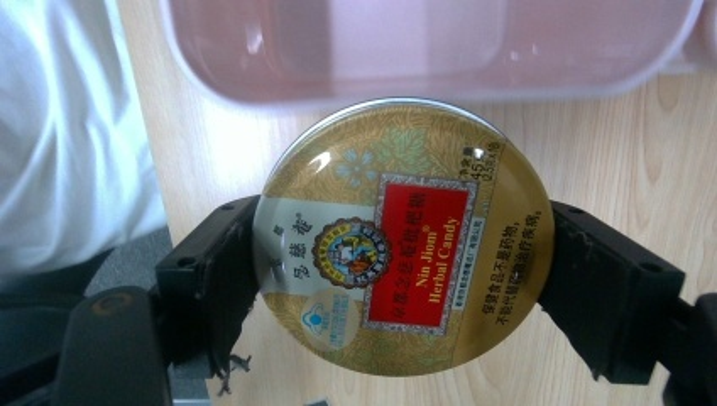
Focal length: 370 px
Input: Where in the image do you see the round candy tin, and how far from the camera (in meters)?
Output: (405, 235), 0.08 m
